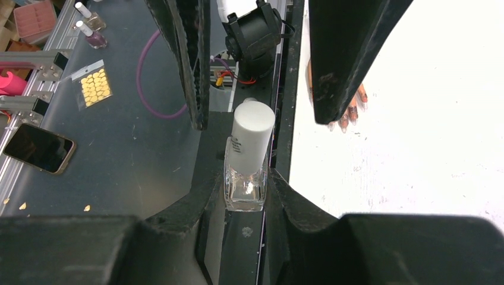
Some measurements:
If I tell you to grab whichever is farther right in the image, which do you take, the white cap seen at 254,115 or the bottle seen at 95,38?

the white cap

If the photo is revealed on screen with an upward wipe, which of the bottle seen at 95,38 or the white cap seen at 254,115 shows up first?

the white cap

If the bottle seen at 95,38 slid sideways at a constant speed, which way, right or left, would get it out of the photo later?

right

